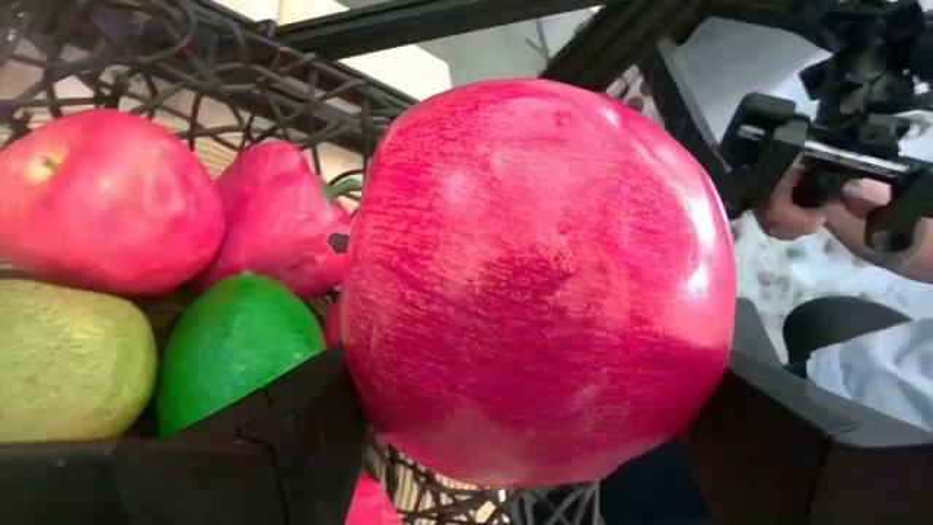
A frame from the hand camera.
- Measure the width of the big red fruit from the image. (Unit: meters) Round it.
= 0.07
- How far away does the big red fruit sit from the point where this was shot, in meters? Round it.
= 0.07
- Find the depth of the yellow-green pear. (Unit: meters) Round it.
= 0.14
